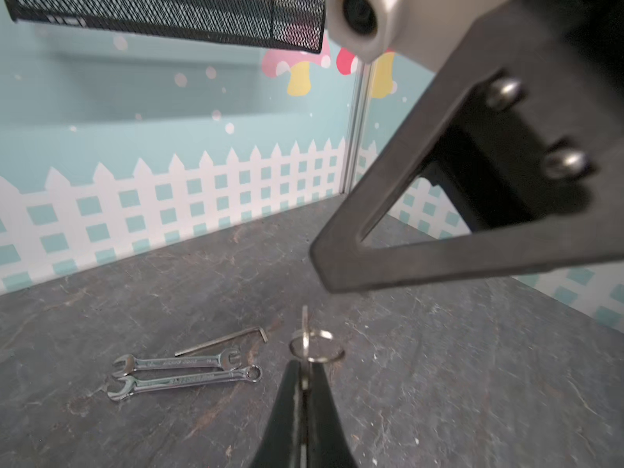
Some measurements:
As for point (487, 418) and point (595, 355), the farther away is point (595, 355).
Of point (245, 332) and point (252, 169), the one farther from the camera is point (252, 169).
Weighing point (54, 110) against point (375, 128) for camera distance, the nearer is point (54, 110).
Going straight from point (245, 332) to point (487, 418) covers twelve inches.
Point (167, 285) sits seventeen inches from the camera.
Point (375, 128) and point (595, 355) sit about twenty-four inches from each other.
